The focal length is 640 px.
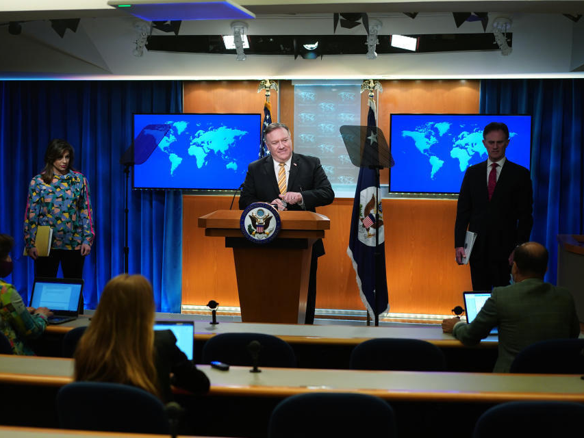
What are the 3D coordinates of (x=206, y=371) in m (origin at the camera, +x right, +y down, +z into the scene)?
(-0.36, 0.63, 2.64)

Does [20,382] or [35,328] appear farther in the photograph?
[35,328]

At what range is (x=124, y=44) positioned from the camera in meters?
6.24

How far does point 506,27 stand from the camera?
5498 mm

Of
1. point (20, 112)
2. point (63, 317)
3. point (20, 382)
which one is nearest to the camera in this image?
point (20, 382)

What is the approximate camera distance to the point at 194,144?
6.61 m

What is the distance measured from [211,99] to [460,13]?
8.80ft

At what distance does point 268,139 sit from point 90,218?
6.23 feet

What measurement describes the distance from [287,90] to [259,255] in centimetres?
293

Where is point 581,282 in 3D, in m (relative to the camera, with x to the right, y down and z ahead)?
(2.17, 0.48, 4.78)

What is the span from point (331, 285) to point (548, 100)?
285 centimetres

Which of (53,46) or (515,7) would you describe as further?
(53,46)

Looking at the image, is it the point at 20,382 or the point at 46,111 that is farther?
the point at 46,111

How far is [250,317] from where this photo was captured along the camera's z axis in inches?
166

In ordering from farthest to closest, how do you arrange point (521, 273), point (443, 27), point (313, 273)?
1. point (443, 27)
2. point (313, 273)
3. point (521, 273)

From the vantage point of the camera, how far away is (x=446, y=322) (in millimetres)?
3514

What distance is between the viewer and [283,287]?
4144 mm

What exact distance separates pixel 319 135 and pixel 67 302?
11.4 ft

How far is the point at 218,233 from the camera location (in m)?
4.17

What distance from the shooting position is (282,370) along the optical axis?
2654 mm

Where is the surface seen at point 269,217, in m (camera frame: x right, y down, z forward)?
(-0.14, -0.01, 4.03)

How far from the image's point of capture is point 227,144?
6.57 m

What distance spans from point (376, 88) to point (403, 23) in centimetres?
77
